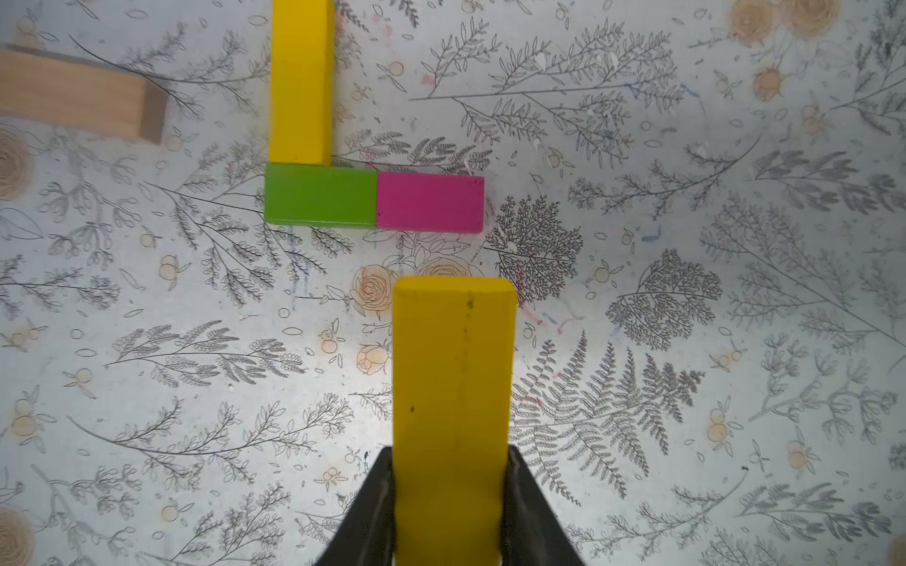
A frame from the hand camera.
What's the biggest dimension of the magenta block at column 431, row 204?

0.060 metres

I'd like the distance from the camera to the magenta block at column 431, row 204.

0.176 metres

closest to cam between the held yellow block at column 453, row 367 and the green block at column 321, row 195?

the held yellow block

